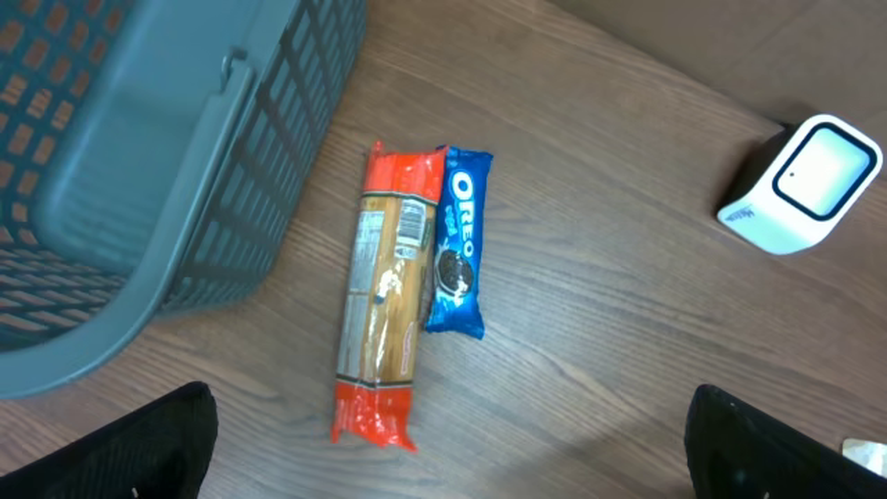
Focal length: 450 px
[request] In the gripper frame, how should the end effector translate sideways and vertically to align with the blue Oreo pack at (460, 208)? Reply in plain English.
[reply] To line the gripper up with the blue Oreo pack at (460, 208) in its own frame, it should move 0.015 meters to the right and 0.089 meters down.
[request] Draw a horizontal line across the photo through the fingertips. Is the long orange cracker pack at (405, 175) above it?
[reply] Yes.
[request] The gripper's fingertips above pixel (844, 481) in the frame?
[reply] Yes.
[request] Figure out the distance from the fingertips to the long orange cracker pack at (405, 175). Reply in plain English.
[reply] Right now, the long orange cracker pack at (405, 175) is 0.366 meters from the gripper tips.
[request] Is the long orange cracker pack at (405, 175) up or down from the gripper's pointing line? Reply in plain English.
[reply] For pointing at the long orange cracker pack at (405, 175), the required vertical shift in the gripper's own frame is down.
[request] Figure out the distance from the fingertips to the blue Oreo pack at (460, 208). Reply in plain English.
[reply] Right now, the blue Oreo pack at (460, 208) is 0.364 meters from the gripper tips.
